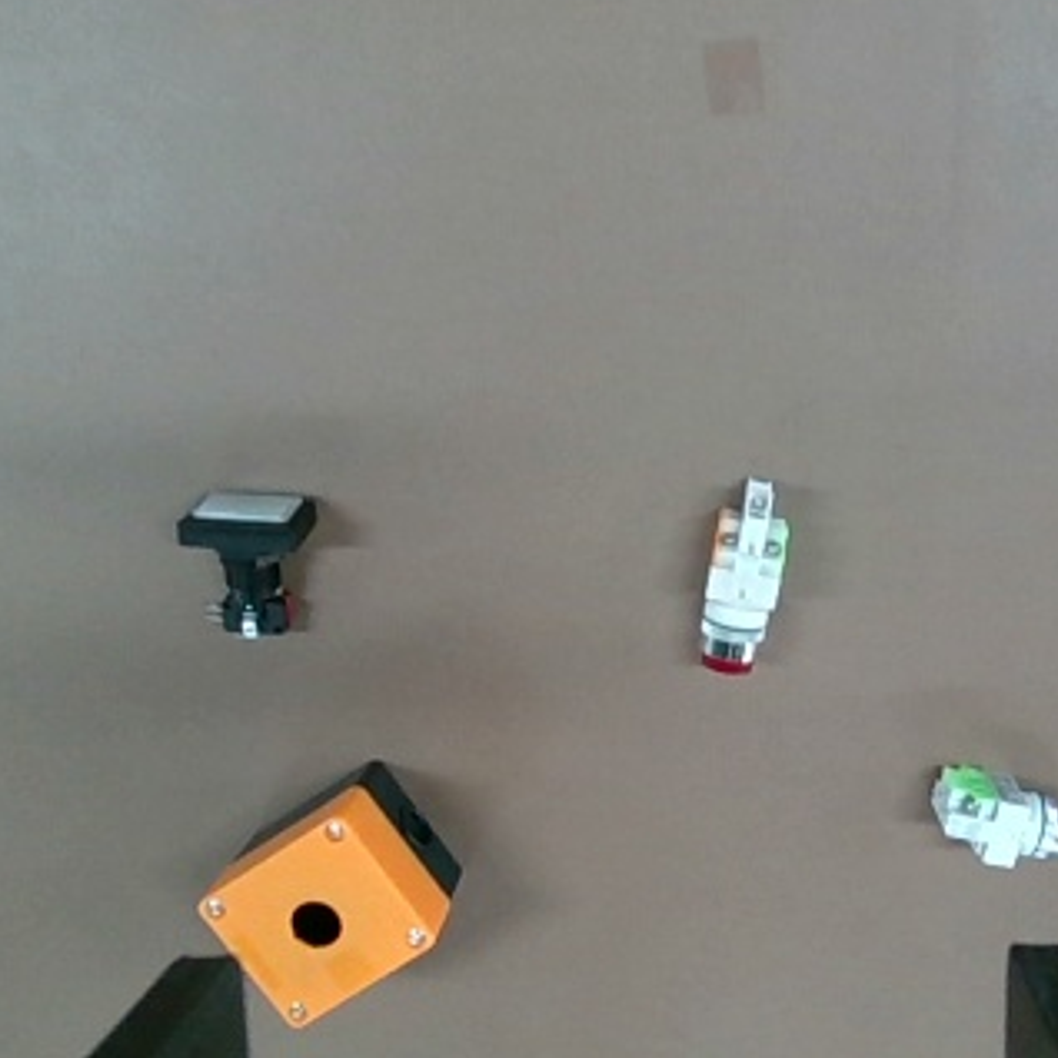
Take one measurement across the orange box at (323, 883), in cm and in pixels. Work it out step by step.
Real size: about 7.6 cm
Edge pixels: (286, 829), (388, 978)
Size in the image = sqrt((388 - 286)^2 + (978 - 829)^2) = 181 px
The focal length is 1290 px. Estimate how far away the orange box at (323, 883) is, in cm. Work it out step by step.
Depth = focal length * real size / size in the image = 1290 * 7.6 / 181 = 54.2 cm
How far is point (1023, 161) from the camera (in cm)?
54.4
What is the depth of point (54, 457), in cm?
56.9
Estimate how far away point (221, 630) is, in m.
0.585
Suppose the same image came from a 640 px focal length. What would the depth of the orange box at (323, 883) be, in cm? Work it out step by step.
Depth = focal length * real size / size in the image = 640 * 7.6 / 181 = 26.9 cm
